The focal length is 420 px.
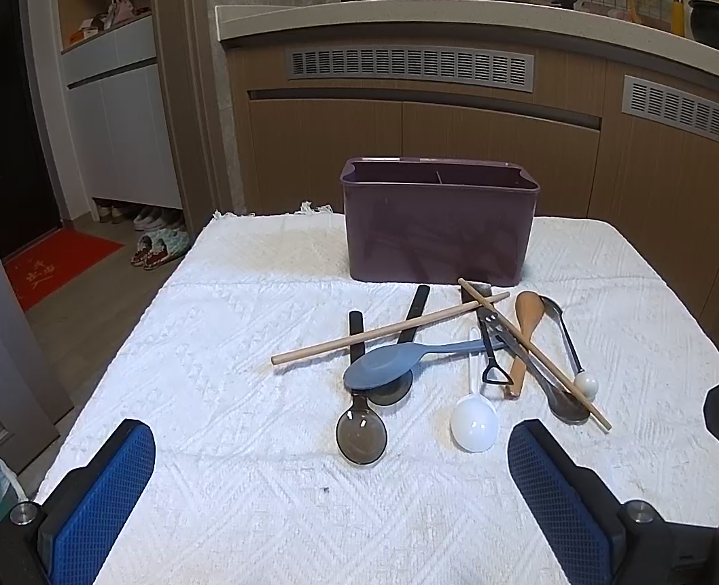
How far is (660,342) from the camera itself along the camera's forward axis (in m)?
0.334

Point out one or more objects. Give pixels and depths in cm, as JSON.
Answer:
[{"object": "white spoon", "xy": [475, 422], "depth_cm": 26.7}, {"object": "counter", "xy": [469, 16], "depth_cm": 69.1}, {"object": "metal spoon", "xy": [565, 407], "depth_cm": 27.9}, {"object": "blue-grey spoon", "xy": [388, 366], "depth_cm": 30.1}, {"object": "purple divided utensil holder", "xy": [438, 219], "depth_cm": 38.4}, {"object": "wooden spoon", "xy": [523, 327], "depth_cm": 35.7}]

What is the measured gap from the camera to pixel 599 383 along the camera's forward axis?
0.300m

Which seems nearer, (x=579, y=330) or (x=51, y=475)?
(x=51, y=475)

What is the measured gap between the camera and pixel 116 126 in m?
1.562

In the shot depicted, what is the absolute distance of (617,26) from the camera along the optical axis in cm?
56.5

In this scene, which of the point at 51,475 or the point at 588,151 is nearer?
the point at 51,475

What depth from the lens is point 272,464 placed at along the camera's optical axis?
248mm

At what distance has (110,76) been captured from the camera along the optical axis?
4.654ft

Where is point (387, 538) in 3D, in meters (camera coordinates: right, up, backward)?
(0.017, -0.138, -0.207)

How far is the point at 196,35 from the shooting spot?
0.876 m

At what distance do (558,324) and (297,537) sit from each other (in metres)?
0.294

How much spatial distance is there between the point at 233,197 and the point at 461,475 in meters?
1.119

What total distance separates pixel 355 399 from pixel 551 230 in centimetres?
39.2

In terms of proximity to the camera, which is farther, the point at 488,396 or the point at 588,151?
the point at 588,151

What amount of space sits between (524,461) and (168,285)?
16.84 inches

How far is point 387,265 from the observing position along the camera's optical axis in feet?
1.370

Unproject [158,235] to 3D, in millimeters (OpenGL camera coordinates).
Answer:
(-838, 242, -1596)
